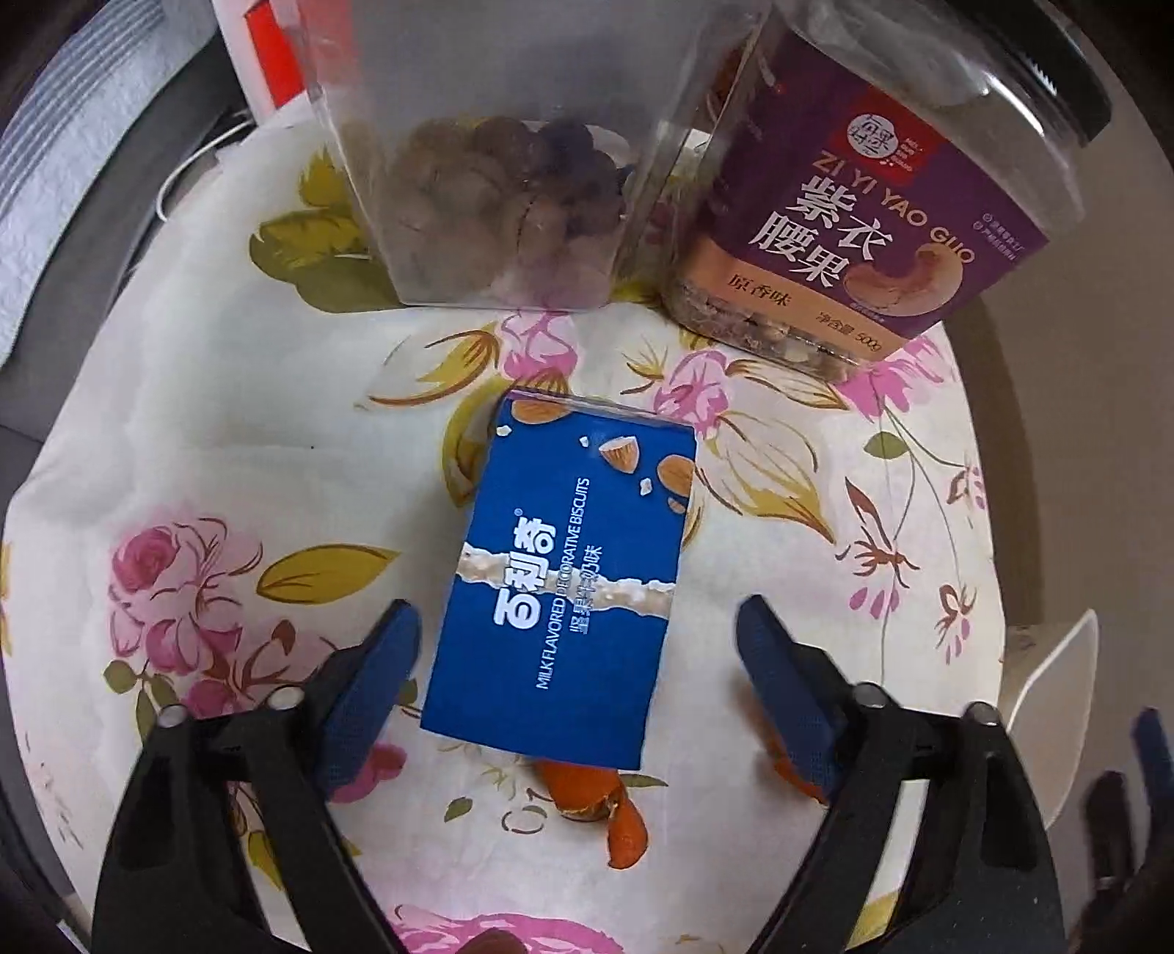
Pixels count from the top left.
true width of the flat blue cardboard biscuit box at (565,587):
5 cm
camera-to-flat blue cardboard biscuit box at (565,587) distance:
11 cm
viewer distance to the desk at (219,439):
13 cm
